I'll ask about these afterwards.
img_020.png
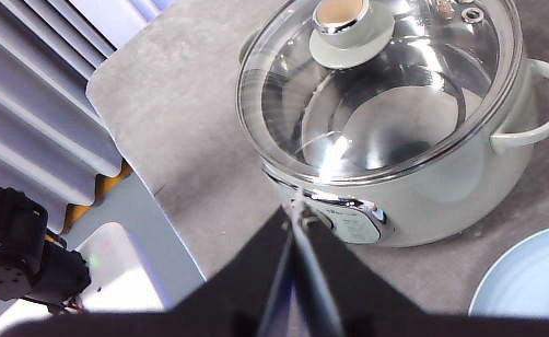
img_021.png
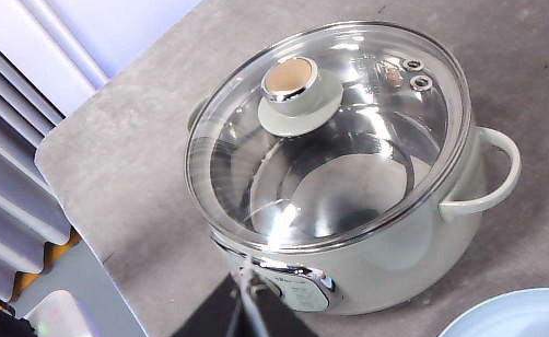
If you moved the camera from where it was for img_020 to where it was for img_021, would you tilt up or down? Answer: up
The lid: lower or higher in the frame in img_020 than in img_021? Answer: higher
